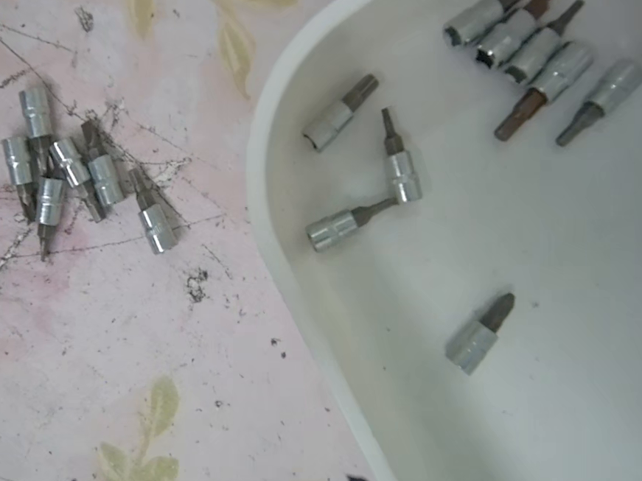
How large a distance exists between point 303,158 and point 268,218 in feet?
0.215

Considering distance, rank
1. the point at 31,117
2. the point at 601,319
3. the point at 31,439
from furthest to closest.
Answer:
1. the point at 601,319
2. the point at 31,439
3. the point at 31,117

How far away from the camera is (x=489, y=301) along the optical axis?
8.54 inches

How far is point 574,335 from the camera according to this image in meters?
0.224

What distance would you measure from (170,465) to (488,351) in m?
0.138

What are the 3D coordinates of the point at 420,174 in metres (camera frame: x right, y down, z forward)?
(0.036, -0.024, 0.207)

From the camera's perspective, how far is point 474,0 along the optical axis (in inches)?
7.78

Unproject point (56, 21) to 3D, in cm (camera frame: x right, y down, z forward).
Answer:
(-10.6, -8.3, 18.0)

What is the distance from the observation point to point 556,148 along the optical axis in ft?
0.700

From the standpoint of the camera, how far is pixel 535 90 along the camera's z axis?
0.666 ft

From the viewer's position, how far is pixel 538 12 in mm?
201

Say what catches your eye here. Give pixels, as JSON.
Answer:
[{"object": "white storage box", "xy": [275, 117]}]

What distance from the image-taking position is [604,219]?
22.0cm

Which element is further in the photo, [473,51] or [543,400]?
[543,400]

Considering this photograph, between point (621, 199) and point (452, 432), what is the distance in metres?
0.105

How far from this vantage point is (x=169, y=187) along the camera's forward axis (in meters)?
0.195

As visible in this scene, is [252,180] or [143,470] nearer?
[252,180]

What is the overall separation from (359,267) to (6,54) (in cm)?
16.5
